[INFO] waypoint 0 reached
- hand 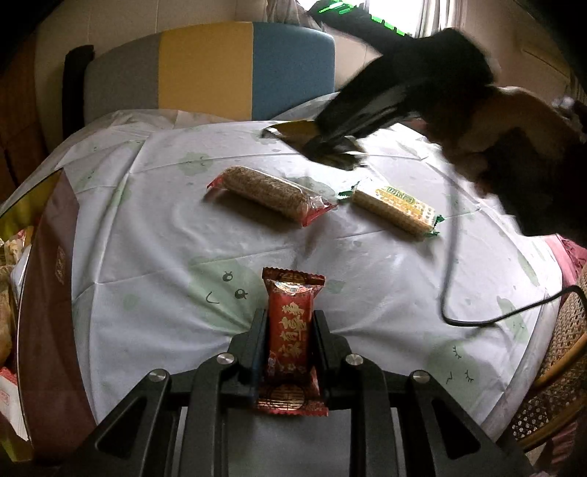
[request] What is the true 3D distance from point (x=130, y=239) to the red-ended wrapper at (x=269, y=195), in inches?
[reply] 4.8 inches
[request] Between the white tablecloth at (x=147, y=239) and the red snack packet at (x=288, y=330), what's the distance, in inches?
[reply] 5.1 inches
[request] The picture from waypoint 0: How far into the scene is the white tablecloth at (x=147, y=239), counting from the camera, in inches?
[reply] 6.0 inches
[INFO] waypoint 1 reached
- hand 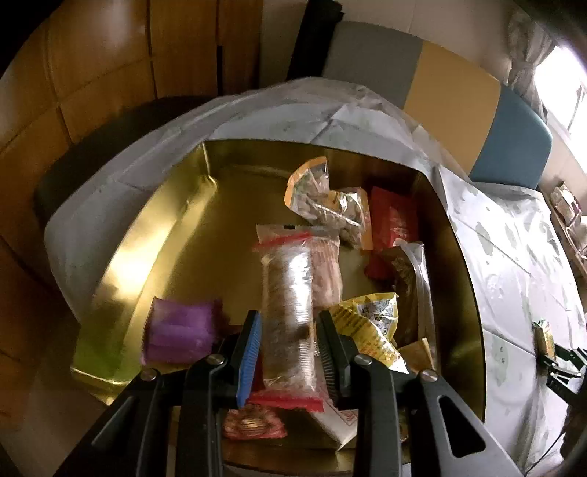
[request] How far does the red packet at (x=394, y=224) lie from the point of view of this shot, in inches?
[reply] 8.3 inches
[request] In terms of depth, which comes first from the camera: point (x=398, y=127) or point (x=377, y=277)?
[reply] point (x=377, y=277)
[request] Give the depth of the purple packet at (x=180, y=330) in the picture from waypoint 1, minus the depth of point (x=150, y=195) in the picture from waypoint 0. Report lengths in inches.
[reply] -2.4 inches
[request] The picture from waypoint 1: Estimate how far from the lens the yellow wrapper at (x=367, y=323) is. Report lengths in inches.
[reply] 5.0 inches
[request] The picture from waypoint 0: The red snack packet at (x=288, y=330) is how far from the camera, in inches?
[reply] 4.0 inches
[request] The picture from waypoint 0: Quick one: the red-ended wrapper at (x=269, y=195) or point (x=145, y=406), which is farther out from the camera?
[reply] the red-ended wrapper at (x=269, y=195)
